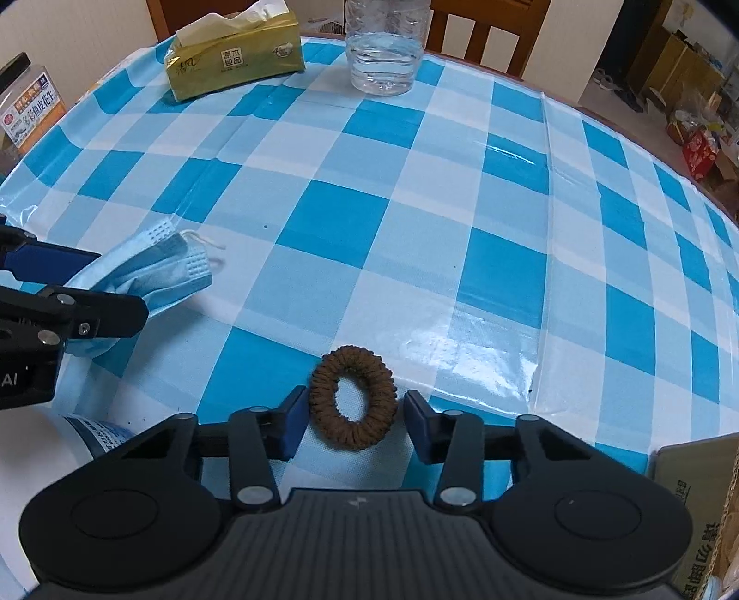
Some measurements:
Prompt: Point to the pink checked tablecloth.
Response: not visible

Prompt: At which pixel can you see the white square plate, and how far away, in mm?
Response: not in this picture

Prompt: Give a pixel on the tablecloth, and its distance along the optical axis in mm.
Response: (462, 194), 223 mm

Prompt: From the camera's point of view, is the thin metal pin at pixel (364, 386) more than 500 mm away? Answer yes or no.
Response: thin metal pin not visible

